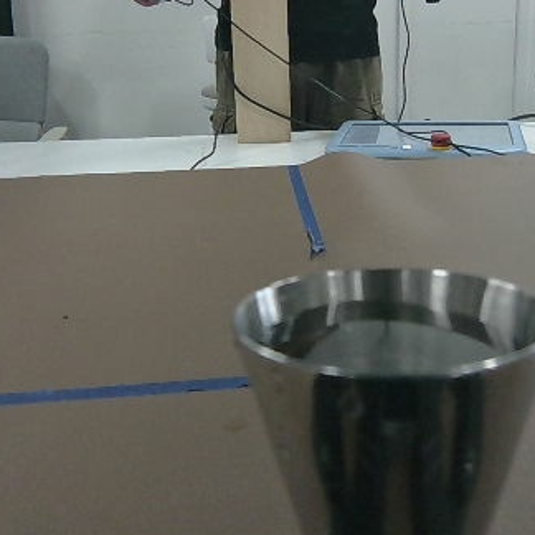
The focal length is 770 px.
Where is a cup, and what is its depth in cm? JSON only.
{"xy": [392, 411], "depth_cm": 16.9}
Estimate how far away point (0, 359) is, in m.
0.368
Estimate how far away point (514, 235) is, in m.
0.526
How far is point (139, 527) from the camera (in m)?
0.253
